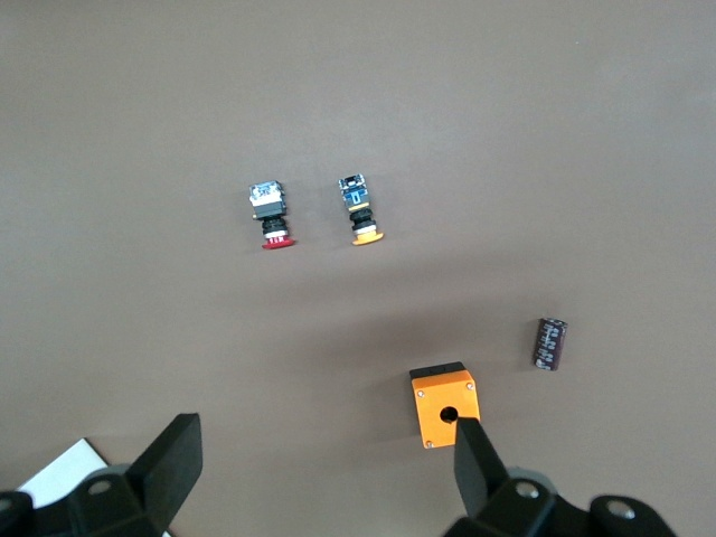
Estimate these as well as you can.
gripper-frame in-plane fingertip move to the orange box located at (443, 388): Right 4 inches / down 5 inches.
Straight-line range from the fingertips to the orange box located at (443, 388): 15 inches.
